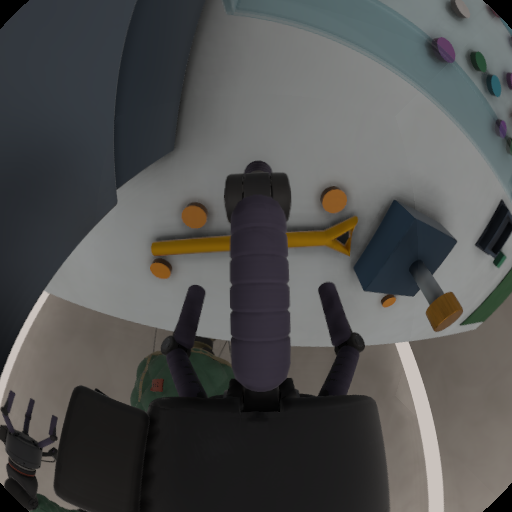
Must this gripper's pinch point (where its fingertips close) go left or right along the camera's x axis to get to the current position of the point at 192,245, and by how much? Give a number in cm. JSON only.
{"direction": "left", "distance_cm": 6.6}

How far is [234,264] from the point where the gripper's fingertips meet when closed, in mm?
89

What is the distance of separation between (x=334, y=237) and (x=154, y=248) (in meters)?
0.18

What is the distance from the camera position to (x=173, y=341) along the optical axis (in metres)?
0.11

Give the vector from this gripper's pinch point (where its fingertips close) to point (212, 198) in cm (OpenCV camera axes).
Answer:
(-4.3, -5.5, 4.8)

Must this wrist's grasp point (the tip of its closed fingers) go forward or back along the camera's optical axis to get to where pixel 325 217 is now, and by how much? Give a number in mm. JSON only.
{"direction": "forward", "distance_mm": 61}

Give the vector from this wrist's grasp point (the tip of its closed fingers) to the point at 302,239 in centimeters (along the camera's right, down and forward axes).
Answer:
(4.1, -1.9, 6.1)

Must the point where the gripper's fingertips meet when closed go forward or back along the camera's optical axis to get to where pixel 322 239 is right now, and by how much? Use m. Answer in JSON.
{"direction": "forward", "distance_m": 0.060}

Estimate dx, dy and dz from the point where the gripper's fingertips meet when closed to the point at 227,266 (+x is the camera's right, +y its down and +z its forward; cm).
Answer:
(-3.6, 0.9, 10.2)

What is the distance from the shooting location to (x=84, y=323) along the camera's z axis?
4.414ft

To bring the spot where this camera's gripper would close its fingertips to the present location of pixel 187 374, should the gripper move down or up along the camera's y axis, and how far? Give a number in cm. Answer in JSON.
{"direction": "down", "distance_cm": 5.9}

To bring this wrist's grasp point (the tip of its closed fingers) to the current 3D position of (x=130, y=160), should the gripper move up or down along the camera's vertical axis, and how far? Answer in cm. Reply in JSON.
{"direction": "up", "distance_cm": 5.3}

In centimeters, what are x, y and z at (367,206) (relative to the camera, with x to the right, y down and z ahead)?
(11.3, -5.0, 18.4)

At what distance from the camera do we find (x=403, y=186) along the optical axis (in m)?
0.17

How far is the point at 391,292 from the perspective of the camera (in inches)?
8.34

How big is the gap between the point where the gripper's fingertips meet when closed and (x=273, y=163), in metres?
0.09

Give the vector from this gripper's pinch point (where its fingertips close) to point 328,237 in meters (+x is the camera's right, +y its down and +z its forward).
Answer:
(0.068, -0.021, 0.060)

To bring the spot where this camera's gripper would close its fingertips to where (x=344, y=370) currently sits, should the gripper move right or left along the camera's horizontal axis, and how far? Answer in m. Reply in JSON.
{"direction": "right", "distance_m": 0.043}
